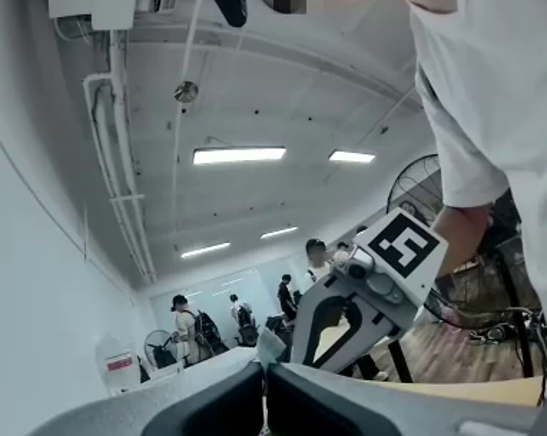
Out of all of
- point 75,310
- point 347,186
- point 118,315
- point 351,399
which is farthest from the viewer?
point 347,186

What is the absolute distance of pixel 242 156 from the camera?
267.5 centimetres

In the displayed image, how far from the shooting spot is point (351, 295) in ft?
0.689

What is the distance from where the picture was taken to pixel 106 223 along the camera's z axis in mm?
3156

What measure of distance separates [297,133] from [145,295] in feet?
16.108

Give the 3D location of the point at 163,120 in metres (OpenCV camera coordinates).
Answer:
(-1.403, -1.322, 2.603)

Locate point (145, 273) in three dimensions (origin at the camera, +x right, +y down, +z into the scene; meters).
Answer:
(-2.775, 1.131, 4.100)

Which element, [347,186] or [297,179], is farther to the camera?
[347,186]

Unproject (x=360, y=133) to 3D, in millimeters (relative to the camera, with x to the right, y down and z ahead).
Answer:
(1891, -1899, 4593)

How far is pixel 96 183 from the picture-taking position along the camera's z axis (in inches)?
106.33

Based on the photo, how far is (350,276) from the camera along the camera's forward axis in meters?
0.211

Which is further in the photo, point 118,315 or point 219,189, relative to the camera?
point 219,189

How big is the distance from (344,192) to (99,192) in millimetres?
5883

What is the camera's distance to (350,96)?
3516 millimetres

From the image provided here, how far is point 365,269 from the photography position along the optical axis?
0.656 feet

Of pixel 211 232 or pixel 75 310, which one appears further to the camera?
pixel 211 232

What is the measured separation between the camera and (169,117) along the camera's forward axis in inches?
102.97

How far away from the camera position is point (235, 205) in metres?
5.426

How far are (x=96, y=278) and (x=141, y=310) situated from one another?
10.240 ft

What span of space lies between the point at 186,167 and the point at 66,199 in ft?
7.402

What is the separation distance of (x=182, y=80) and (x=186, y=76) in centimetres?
89.8

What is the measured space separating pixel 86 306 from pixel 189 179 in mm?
2927

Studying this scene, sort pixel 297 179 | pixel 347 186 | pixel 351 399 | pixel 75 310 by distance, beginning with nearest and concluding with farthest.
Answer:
pixel 351 399
pixel 75 310
pixel 297 179
pixel 347 186
